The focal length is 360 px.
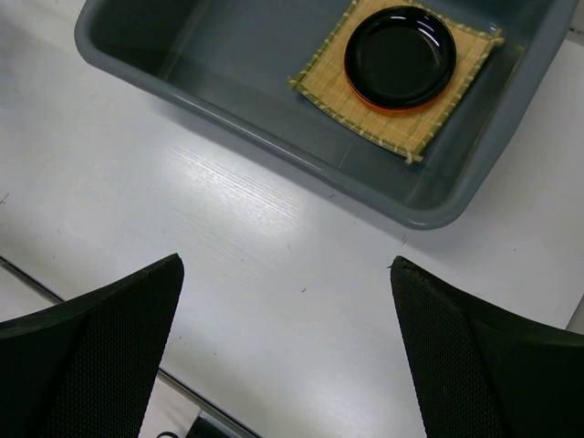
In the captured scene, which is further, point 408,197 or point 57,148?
point 57,148

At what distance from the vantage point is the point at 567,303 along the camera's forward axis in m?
0.463

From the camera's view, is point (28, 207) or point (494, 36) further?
point (28, 207)

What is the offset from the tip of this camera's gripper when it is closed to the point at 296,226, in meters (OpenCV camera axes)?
(0.000, -0.004, 0.372)

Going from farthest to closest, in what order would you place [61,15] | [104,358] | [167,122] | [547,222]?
[61,15] → [167,122] → [547,222] → [104,358]

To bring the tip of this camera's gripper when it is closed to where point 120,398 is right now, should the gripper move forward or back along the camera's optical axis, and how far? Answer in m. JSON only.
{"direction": "back", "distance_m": 0.050}

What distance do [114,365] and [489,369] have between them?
9.2 centimetres

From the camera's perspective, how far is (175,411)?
0.506 meters

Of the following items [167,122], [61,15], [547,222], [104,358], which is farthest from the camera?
[61,15]

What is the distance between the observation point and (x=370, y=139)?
1.650ft

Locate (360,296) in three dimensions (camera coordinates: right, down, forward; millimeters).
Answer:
(85, 111, 498)

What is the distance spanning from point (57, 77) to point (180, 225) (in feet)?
1.138

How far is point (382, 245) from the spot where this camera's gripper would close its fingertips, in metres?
0.374

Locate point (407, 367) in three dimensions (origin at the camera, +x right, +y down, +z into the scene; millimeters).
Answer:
(145, 203, 480)

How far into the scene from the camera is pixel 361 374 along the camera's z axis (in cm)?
48.6

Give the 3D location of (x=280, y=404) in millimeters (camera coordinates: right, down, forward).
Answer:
(-27, 262, 496)

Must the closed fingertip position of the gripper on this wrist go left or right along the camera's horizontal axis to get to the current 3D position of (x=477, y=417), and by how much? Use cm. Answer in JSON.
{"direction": "right", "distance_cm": 4.5}

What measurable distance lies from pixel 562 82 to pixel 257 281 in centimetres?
51.5

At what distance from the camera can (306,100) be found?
1.757 feet

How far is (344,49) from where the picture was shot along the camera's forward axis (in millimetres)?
526

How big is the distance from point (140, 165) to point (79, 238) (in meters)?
0.151

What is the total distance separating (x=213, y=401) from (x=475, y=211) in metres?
0.457

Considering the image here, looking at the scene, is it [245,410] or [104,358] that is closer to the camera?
[104,358]

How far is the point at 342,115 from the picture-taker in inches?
20.29

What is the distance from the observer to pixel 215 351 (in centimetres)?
51.6

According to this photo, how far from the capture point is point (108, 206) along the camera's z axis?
1.848 ft

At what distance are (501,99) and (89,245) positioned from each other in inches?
23.46
